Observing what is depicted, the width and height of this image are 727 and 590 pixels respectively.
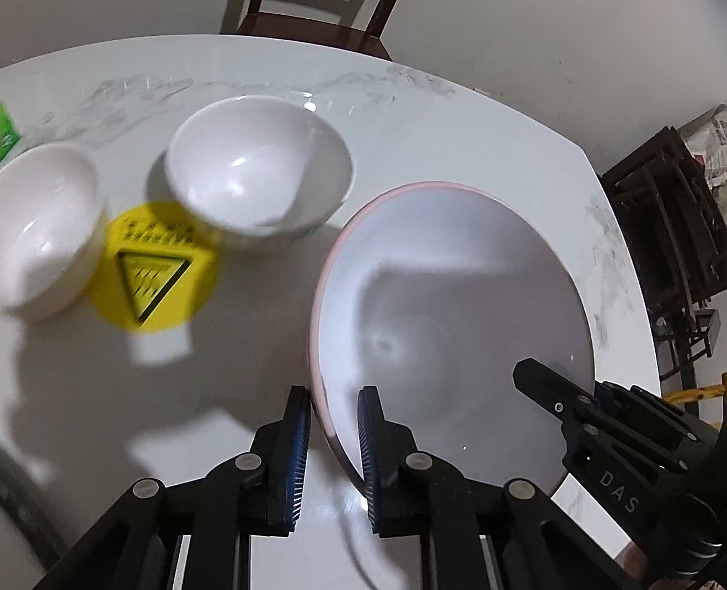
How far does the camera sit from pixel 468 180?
340mm

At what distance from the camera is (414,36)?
0.835 metres

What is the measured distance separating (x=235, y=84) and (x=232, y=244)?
0.215m

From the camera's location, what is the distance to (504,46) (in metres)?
0.872

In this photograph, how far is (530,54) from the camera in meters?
0.895

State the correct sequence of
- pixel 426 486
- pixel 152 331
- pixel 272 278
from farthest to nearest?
pixel 272 278
pixel 152 331
pixel 426 486

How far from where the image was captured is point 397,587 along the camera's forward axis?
0.173 metres

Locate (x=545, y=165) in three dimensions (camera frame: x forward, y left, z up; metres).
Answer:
(0.440, -0.281, 0.199)

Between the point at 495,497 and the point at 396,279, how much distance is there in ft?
0.418

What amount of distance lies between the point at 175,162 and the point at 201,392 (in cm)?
13.6

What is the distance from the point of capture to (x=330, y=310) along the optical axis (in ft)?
0.492

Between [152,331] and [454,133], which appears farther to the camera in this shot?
[454,133]

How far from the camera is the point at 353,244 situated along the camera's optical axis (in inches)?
5.34

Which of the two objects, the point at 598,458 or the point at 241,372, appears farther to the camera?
the point at 241,372

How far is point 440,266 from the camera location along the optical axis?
0.605 ft

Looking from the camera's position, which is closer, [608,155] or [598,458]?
[598,458]

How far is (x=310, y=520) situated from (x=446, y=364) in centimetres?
12.9

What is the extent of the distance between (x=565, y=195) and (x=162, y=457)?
0.560 m

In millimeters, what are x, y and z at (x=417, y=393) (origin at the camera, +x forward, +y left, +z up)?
(185, -31, -55)

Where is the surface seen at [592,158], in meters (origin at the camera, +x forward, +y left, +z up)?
(1.521, -1.331, 0.791)

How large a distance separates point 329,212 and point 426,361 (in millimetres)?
100

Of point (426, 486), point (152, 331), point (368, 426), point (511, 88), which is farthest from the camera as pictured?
point (511, 88)

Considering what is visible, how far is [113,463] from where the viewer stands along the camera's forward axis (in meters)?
0.142
